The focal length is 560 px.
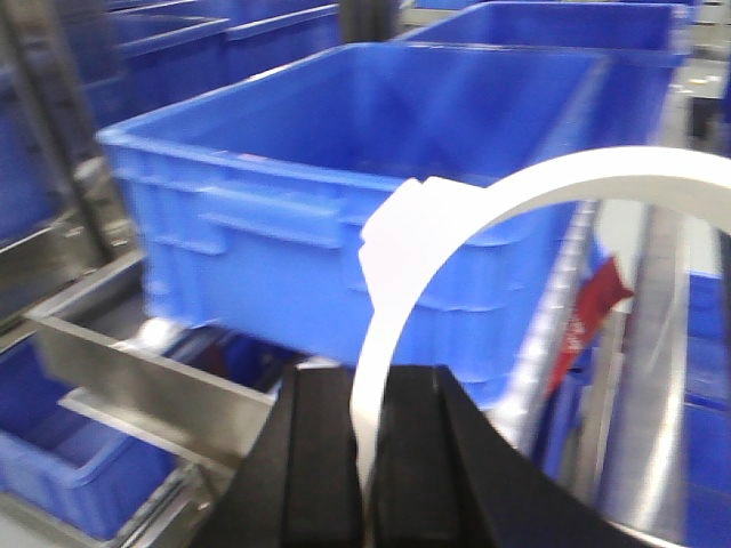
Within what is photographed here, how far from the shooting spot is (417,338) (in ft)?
1.29

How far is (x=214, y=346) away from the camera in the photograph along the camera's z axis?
527mm

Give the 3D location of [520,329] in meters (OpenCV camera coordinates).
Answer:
(0.112, 0.052, 0.413)

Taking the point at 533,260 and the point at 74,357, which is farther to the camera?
the point at 74,357

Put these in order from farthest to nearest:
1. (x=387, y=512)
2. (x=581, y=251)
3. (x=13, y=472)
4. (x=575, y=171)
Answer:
1. (x=13, y=472)
2. (x=581, y=251)
3. (x=575, y=171)
4. (x=387, y=512)

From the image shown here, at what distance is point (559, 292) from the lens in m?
0.54

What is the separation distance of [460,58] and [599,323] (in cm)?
57.0

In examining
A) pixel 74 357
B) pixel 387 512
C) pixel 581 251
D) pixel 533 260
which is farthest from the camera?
pixel 581 251

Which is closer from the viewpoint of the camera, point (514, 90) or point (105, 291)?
point (105, 291)

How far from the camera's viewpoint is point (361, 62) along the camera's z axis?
744 millimetres

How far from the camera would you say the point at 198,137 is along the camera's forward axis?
51.7 centimetres

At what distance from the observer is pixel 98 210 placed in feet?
1.92

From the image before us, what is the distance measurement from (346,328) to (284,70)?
1.080ft

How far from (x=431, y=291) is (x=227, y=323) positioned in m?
0.20

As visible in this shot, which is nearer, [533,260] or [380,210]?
[380,210]

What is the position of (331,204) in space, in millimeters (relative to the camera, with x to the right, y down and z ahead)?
(-22, -34, 356)

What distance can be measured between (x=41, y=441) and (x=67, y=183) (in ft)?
2.70

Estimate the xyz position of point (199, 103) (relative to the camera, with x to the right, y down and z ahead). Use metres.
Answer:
(-0.150, -0.140, 0.511)

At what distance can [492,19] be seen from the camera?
1097mm

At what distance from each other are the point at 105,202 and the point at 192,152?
23.3cm

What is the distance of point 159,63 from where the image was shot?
749mm

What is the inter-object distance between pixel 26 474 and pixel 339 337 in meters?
0.81

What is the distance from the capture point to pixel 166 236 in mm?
450
